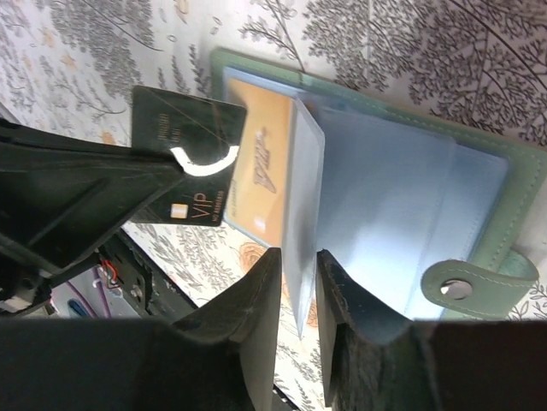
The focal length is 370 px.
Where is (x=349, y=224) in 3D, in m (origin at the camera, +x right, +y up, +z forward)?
(0.037, -0.009, 0.175)

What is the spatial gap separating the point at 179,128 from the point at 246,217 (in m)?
0.069

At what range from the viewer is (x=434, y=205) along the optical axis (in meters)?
0.143

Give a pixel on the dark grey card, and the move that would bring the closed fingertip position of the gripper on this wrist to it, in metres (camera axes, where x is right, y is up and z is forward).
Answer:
(185,154), offset (-0.056, 0.047, 0.051)

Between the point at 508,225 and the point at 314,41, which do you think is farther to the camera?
the point at 314,41

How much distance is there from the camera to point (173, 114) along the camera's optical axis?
18.3cm

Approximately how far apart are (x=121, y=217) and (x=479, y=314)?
6.91 inches

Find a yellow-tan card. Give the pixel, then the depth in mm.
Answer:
(263, 167), 199 mm

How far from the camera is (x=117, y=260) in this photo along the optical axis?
404mm

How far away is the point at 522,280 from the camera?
12.2 cm

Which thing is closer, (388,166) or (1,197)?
(388,166)

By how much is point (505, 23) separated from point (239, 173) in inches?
5.70

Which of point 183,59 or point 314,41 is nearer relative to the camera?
point 314,41

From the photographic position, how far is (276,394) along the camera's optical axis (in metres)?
0.315

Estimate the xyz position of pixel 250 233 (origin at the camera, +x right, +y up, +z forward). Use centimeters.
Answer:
(-1.4, -1.8, 23.6)

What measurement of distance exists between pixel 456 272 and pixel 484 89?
0.202 feet

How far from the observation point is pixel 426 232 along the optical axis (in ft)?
0.493

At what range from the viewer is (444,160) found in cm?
13.5

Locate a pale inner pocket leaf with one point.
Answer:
[306, 197]

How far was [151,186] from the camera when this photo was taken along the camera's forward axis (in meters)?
0.201
